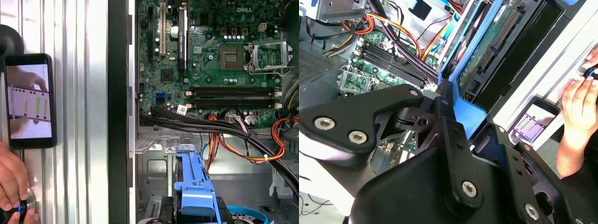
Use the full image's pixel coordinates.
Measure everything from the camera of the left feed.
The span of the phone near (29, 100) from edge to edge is 8.4 cm.
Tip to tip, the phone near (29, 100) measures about 16.6 cm.
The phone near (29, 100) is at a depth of 40.0 cm.
